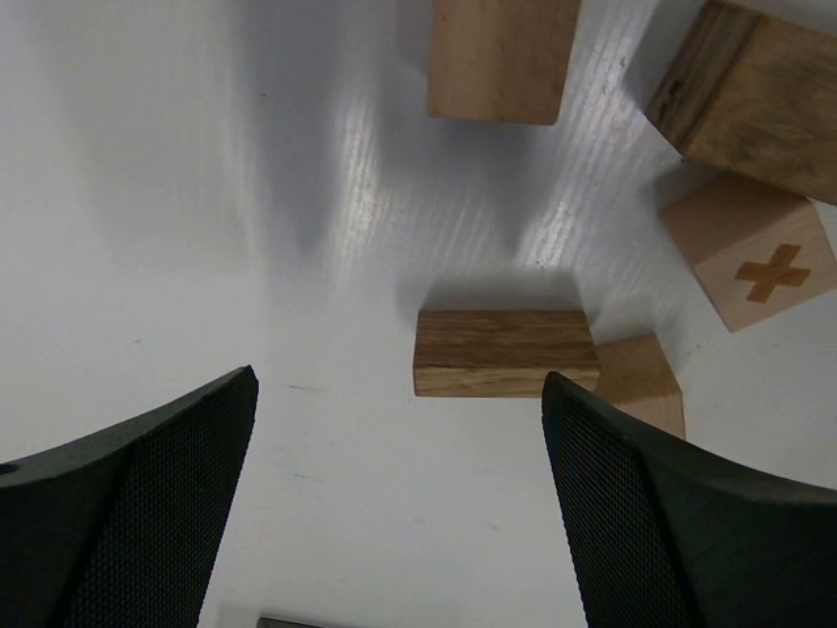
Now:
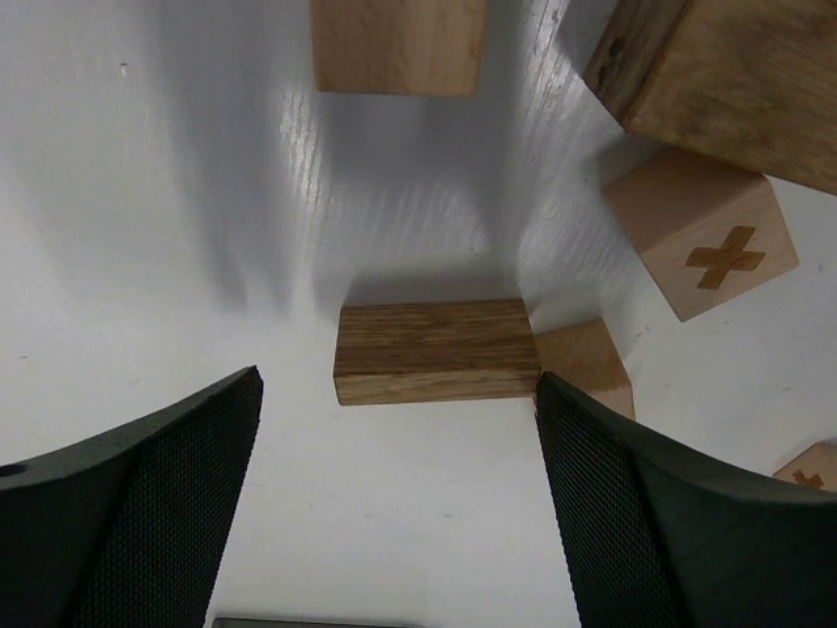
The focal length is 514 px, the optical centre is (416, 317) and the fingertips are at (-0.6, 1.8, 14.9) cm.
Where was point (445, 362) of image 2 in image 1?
[513, 360]
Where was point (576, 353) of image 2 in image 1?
[630, 364]
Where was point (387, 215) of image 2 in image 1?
[465, 227]
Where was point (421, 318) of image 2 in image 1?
[491, 323]
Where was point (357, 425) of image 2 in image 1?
[421, 426]
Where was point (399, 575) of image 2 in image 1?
[440, 587]
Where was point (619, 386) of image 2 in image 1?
[670, 395]
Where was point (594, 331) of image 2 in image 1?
[647, 345]
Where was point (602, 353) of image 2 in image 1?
[654, 365]
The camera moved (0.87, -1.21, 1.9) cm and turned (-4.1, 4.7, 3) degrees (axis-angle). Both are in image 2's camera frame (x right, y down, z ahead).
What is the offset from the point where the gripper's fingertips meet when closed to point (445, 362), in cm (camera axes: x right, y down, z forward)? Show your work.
In image 1: (513, 360)
Lens distortion: small
Without the rotation = (513, 360) rotated by (4.1, -4.7, -3) degrees = (471, 319)
Shift in y = 319 - 362 = -43 px
Pixels from centre = 319 - 317 = 2 px
Depth = (focal length * move down - pixels from centre * move ahead) / shift = (514 * (-1.21) - 2 * 1.9) / (-43) = (-621.94 - 3.8) / (-43) = -625.74 / (-43) = 14.6 cm
Right of the camera = (x - centre x) * depth / focal length = (445 - 416) * 14.6 / 514 = 0.8 cm
Down from the camera = (y - centre y) * depth / focal length = (362 - 317) * 14.6 / 514 = 1.3 cm
From the fingertips = (right, down, depth) - fingertips = (0.8, 1.3, 14.6) - (-0.6, 1.8, 14.9) = (1.4, -0.5, -0.3) cm
Between the fingers? yes
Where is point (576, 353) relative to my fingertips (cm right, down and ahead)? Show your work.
In image 1: (630, 364)
Lens distortion: small
Without the rotation = (630, 364) rotated by (4.1, -4.7, -3) degrees = (583, 316)
Shift in y = 316 - 353 = -37 px
Pixels from centre = 316 - 317 = -1 px
Depth = (focal length * move down - pixels from centre * move ahead) / shift = (514 * (-1.21) - (-1) * 1.9) / (-37) = (-621.94 - (-1.9)) / (-37) = -620.04 / (-37) = 16.8 cm
Right of the camera = (x - centre x) * depth / focal length = (576 - 416) * 16.8 / 514 = 5.2 cm
Down from the camera = (y - centre y) * depth / focal length = (353 - 317) * 16.8 / 514 = 1.2 cm
From the fingertips = (right, down, depth) - fingertips = (5.2, 1.2, 16.8) - (-0.6, 1.8, 14.9) = (5.8, -0.6, 1.9) cm
Between the fingers? no
